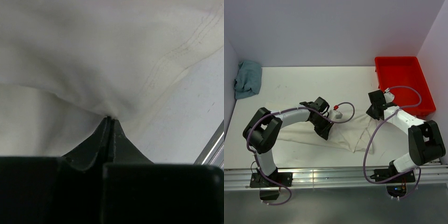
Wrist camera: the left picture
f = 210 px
the t-shirt at 110,40 z-depth	0.127 m
